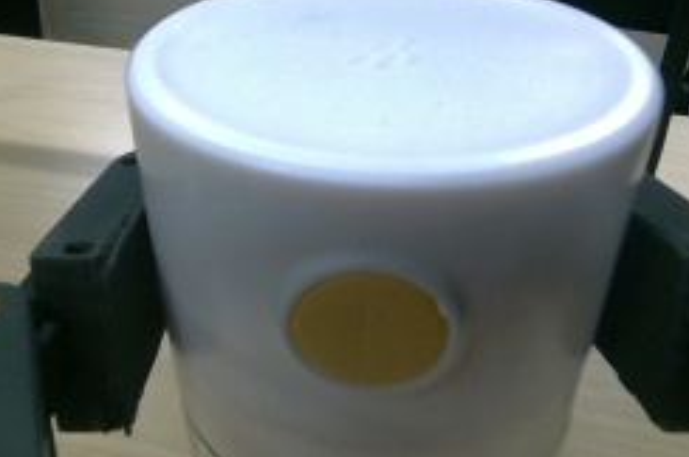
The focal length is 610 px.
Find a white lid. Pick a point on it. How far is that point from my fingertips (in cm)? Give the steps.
Where the fingertips would meet: pixel (360, 180), depth ≈ 11.2 cm
White lid: pixel (388, 80), depth ≈ 6.7 cm
Forward = object depth - fingertip depth = 6.7 - 11.2 = -4.5 cm
Right of the fingertips ≈ -0.1 cm
Down from the fingertips ≈ -1.3 cm
Total distance = sqrt(forward^2 + right^2 + down^2) = sqrt((-4.5)^2 + (-0.1)^2 + (-1.3)^2) = 4.7 cm
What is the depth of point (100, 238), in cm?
7.2
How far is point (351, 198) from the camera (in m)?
0.054
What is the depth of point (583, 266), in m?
0.064
